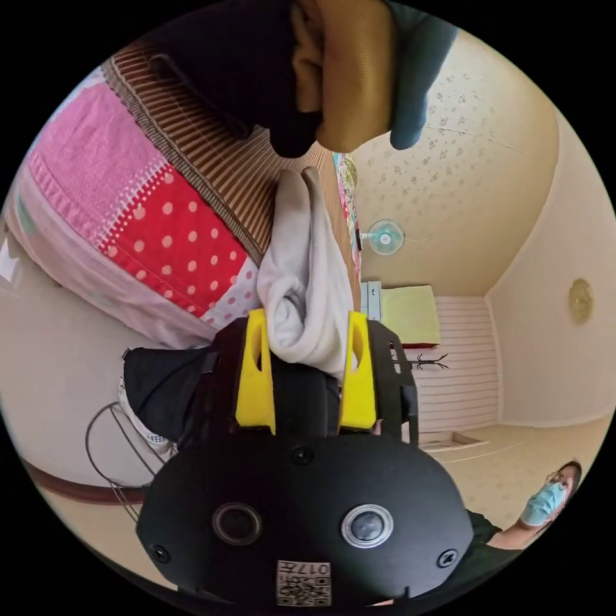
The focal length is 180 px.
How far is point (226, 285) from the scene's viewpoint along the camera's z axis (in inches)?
6.77

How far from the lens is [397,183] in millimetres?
1402

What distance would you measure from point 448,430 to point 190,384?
3.414m

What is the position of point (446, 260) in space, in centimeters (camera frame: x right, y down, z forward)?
(195.3, -78.0, 211.5)

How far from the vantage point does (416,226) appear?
179.1 cm

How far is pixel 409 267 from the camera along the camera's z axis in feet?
7.939

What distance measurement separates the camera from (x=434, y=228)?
1750 mm

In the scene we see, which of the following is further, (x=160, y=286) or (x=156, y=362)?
(x=156, y=362)

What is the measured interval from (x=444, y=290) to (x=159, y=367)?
3640 mm

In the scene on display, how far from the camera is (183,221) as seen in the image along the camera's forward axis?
0.109 meters

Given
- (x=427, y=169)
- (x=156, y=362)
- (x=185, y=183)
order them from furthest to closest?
(x=427, y=169), (x=156, y=362), (x=185, y=183)

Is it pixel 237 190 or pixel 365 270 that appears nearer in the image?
pixel 237 190

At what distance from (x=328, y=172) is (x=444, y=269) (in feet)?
8.484

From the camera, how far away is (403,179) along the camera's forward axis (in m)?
1.348

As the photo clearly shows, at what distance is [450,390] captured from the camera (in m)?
2.233

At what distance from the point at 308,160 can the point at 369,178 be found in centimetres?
152.5

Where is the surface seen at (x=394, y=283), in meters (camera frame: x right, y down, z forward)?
(1.411, -0.510, 2.832)

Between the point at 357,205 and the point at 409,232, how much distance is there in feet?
2.459

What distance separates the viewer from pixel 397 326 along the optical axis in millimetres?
2575

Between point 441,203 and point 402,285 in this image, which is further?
point 402,285

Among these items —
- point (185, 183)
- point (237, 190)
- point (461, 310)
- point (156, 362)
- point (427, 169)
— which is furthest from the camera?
point (461, 310)

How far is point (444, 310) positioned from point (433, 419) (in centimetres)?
186.7

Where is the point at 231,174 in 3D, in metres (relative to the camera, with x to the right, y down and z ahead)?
(-0.080, -0.140, 0.139)
